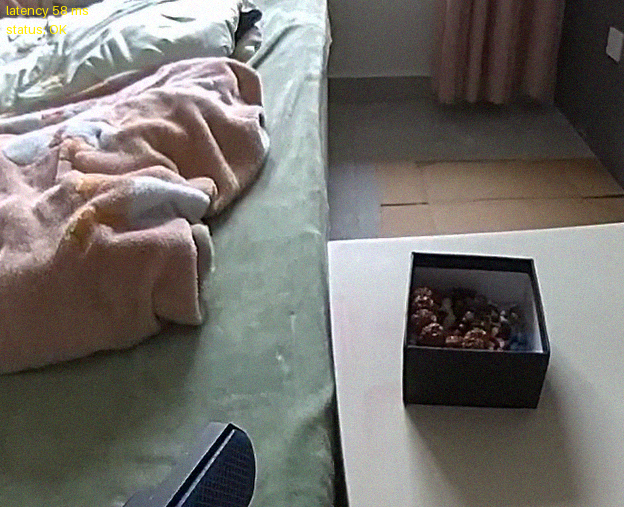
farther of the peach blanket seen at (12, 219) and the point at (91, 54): point at (91, 54)
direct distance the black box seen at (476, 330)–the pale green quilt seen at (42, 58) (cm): 100.2
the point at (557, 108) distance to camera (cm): 195.8
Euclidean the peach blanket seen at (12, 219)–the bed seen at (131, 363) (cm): 19.3
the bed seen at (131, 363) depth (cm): 49.1
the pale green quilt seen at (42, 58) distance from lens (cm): 103.7
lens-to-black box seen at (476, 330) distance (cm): 43.7
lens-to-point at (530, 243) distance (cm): 58.3
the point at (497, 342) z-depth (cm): 43.8
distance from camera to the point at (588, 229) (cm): 59.4
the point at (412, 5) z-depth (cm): 186.4
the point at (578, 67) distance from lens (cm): 173.0
